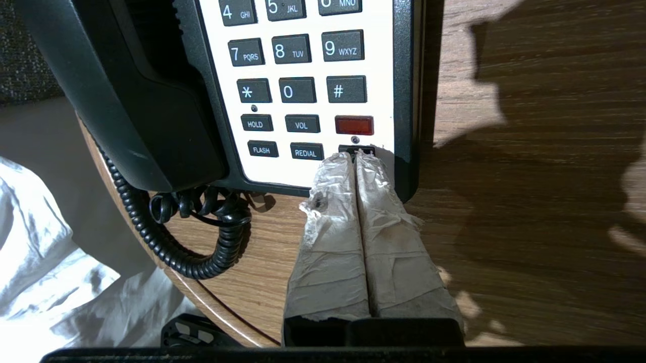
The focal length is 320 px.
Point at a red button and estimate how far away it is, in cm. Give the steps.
Location: (355, 125)
Opposite edges: (335, 124), (373, 125)
Apparent span = sqrt((373 - 335)^2 + (125 - 124)^2) = 38 px
Physical span: about 1.4 cm
Distance from the camera = focal length * physical span / apparent span = 320 * 1.4 / 38 = 11.8 cm
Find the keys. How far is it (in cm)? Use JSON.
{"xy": [298, 91], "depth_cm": 12.0}
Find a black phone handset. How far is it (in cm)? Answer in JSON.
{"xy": [126, 91], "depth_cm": 11.9}
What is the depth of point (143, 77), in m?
0.12
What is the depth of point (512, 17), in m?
0.12
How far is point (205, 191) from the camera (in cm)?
17.3
